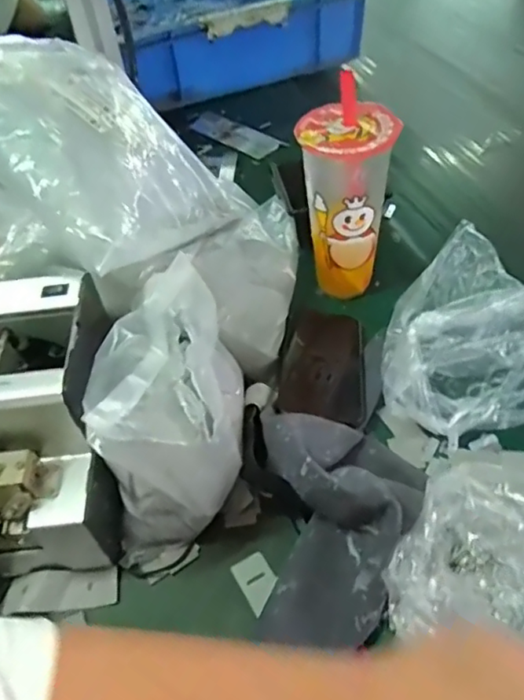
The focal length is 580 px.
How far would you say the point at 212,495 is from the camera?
414 millimetres

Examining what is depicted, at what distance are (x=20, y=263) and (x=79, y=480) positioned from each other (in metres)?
0.210

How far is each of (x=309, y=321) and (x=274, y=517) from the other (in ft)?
0.901

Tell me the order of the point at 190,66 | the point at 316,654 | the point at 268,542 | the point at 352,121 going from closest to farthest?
1. the point at 316,654
2. the point at 268,542
3. the point at 352,121
4. the point at 190,66

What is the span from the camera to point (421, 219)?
2.392 feet

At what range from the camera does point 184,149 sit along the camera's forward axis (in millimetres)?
575

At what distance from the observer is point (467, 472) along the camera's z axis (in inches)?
17.50

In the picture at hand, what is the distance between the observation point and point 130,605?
415 millimetres

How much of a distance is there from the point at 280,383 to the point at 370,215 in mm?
228

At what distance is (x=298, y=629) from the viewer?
1.251 feet

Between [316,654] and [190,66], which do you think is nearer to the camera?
[316,654]

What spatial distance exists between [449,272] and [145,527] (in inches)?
14.84

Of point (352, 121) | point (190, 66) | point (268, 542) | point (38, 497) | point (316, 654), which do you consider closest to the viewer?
point (316, 654)

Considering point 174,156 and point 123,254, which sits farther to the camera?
point 174,156

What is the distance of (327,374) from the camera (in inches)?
26.49

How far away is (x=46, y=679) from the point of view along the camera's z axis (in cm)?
27.4

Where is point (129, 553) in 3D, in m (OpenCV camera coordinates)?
(-0.101, 0.155, 0.434)

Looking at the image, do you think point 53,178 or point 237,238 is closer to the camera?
point 53,178

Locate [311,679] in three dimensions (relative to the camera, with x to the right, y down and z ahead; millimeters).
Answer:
(26, 173, 297)

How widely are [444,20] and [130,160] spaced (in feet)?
7.892

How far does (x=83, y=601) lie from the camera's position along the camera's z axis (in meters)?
0.420

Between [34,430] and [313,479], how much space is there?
0.200 metres

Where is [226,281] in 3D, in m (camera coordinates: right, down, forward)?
(-0.033, -0.062, 0.535)
